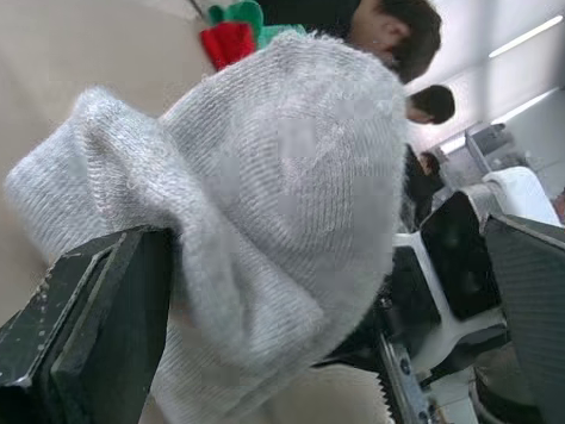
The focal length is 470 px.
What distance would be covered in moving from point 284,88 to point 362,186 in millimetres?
29

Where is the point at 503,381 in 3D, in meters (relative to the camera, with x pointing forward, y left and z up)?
(0.260, -0.123, -0.095)

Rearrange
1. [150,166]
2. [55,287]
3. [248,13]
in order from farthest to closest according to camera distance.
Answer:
[248,13], [150,166], [55,287]

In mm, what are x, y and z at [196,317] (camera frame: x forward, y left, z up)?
(100, 18, -22)

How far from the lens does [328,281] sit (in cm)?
11.3

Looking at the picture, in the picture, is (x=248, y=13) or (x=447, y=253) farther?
(x=248, y=13)

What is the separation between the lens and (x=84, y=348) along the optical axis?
6.1 cm

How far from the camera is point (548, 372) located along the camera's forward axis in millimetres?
75

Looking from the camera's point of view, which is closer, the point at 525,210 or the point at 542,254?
the point at 542,254

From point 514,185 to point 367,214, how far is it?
7.6 centimetres

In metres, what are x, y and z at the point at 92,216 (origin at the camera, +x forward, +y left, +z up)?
(0.107, 0.043, -0.001)

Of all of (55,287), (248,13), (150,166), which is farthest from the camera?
(248,13)

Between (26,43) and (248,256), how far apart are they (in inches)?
4.61

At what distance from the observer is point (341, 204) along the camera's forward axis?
105 millimetres

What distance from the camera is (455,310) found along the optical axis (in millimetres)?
177

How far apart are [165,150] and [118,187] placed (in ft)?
0.04

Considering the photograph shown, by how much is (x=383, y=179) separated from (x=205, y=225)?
0.04 meters

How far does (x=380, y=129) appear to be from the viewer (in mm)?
106

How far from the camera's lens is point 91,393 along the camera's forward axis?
0.198 ft

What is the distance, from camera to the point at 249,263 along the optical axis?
106 mm

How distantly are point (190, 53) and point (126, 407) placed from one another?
0.29 meters

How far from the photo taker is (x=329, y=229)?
0.349 ft
